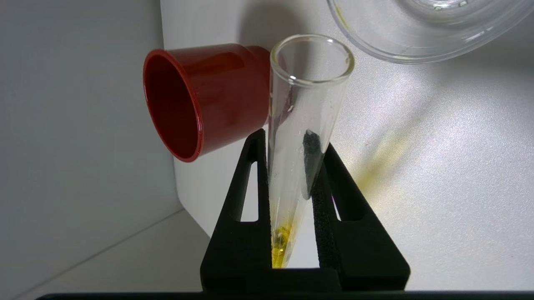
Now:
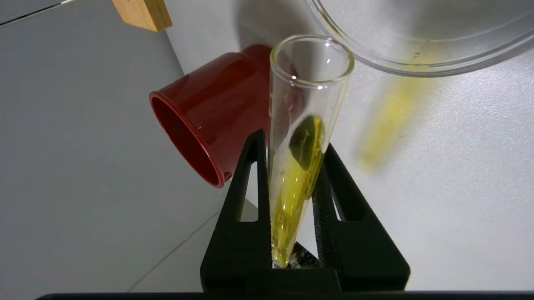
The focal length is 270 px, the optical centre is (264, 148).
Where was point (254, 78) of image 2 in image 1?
[252, 66]
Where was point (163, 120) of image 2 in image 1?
[149, 87]
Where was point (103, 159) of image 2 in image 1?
[52, 129]
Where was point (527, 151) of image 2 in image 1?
[465, 156]
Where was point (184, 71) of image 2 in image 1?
hidden
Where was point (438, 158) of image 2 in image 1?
[397, 163]
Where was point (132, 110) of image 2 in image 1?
[102, 87]
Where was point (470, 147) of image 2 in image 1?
[424, 152]
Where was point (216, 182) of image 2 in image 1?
[188, 156]
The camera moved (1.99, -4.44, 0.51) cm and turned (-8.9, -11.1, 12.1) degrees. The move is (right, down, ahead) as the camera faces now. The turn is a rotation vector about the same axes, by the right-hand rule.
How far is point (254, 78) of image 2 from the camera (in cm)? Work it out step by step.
In image 1: (252, 66)
Lens distortion: small
Corrected for the turn = (252, 66) rotated by (8.9, 11.1, -12.1) degrees = (282, 16)
Shift in y = 16 - 78 = -62 px
Pixels from centre = 16 - 148 = -132 px
Depth = (focal length · move down - pixels from centre · move ahead) / shift = (270 · (-4.44) - (-132) · 0.51) / (-62) = (-1198.8 - (-67.32)) / (-62) = -1131.48 / (-62) = 18.2 cm
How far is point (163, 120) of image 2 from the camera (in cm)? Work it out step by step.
In image 1: (149, 87)
Lens distortion: small
Corrected for the turn = (149, 87) rotated by (8.9, 11.1, -12.1) degrees = (189, 67)
Shift in y = 67 - 120 = -53 px
Pixels from centre = 67 - 148 = -81 px
Depth = (focal length · move down - pixels from centre · move ahead) / shift = (270 · (-4.44) - (-81) · 0.51) / (-53) = (-1198.8 - (-41.31)) / (-53) = -1157.49 / (-53) = 21.8 cm
